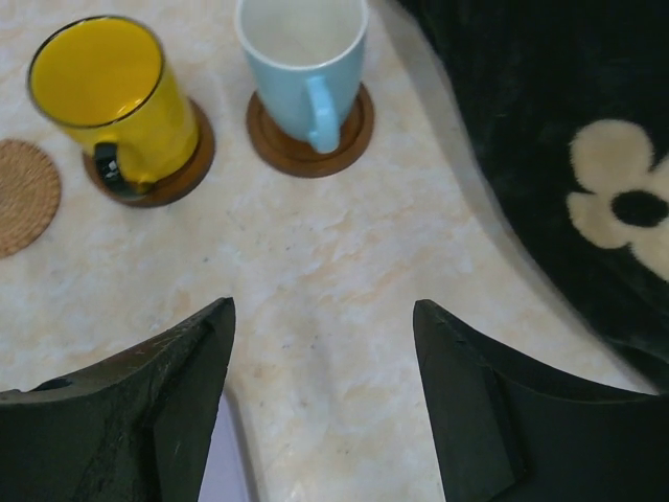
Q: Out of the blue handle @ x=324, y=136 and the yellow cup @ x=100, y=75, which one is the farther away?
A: yellow cup
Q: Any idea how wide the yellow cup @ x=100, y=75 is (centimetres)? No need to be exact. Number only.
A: 8
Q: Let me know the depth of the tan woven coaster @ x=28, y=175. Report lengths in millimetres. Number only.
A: 341
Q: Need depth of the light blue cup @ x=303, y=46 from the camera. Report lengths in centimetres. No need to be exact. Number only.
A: 32
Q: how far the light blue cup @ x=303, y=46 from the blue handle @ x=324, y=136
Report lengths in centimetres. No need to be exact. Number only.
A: 11
